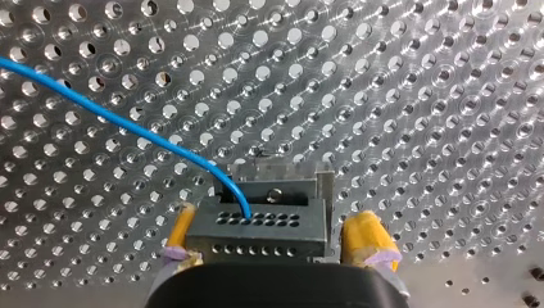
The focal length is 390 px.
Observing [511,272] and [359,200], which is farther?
[511,272]

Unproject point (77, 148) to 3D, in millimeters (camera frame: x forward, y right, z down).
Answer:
(250, -126, -11)

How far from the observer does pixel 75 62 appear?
22.6 centimetres

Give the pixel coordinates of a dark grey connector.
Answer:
[257, 231]

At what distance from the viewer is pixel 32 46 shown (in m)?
0.221

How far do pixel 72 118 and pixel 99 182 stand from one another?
0.046 meters

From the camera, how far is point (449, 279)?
0.316 metres

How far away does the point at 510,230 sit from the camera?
0.298m

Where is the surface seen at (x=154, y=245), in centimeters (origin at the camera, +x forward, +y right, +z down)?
(28.1, -8.6, 5.9)

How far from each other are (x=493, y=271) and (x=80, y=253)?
322mm

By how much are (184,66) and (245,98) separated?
0.041m

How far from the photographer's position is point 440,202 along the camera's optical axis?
284 millimetres

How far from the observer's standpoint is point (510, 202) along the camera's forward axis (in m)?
0.286

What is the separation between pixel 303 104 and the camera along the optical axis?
9.53 inches

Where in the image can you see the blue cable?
(128,126)

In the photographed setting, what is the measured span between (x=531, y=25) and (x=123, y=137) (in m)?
0.257

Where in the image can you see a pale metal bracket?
(282,172)

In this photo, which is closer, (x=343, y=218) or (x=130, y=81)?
(x=130, y=81)

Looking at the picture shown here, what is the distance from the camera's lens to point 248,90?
238mm

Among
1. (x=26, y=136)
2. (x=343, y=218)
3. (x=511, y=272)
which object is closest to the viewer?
(x=26, y=136)
